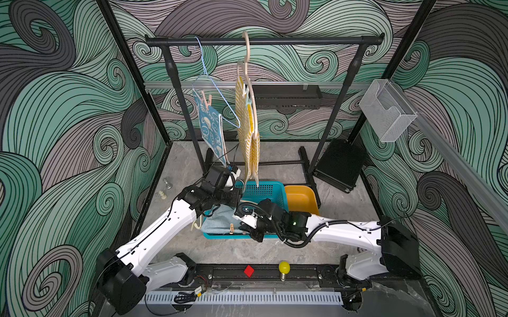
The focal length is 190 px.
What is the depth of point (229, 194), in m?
0.663
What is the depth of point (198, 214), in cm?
53.0
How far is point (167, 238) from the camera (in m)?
0.466
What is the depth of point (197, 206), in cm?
50.8
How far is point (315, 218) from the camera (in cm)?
54.9
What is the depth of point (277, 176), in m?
1.066
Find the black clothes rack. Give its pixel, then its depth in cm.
(312, 164), 97.6 cm
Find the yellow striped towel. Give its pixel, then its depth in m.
(250, 148), 0.641 m
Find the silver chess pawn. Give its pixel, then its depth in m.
(169, 186), 1.004 m
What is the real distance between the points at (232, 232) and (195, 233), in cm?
21.3
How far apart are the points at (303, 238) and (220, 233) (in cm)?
35.9
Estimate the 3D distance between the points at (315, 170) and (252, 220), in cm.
51.1
